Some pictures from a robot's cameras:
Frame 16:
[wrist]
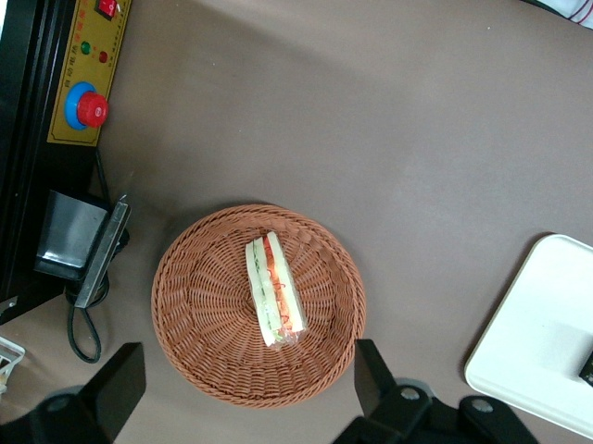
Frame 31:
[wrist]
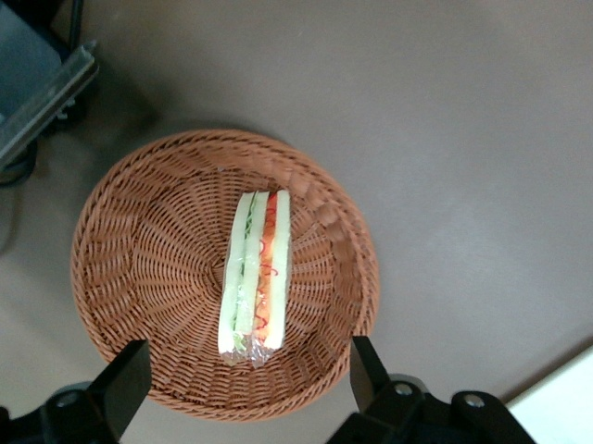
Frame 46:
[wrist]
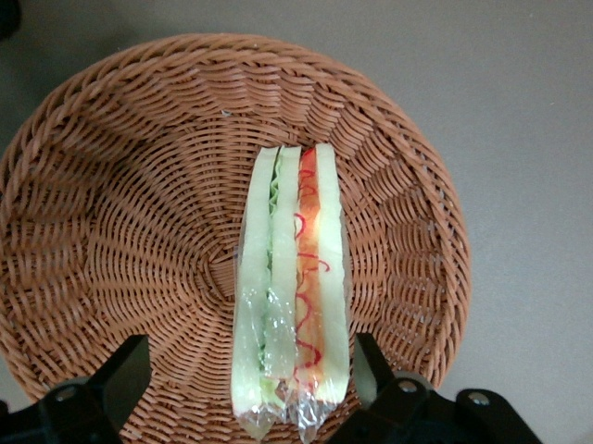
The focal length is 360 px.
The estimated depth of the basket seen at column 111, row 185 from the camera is 24.1 centimetres.
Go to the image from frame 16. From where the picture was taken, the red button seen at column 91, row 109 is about 42.1 centimetres away.
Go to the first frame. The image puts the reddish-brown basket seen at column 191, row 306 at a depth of 52.9 centimetres.
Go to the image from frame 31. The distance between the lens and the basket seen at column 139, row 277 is 38.2 centimetres.
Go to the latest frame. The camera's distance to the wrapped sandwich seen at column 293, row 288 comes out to 16.4 centimetres.
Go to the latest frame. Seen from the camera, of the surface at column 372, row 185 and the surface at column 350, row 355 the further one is the surface at column 372, row 185.
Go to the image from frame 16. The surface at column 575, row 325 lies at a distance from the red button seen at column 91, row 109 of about 72.3 centimetres.
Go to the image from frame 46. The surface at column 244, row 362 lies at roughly 14.5 centimetres from the camera.
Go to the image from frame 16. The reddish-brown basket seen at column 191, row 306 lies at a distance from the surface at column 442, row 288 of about 37.2 centimetres.
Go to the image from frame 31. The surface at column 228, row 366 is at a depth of 40.1 centimetres.
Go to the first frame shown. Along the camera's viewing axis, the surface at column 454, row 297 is 53.2 centimetres out.
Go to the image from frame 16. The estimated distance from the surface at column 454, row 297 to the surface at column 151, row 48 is 55.6 centimetres.
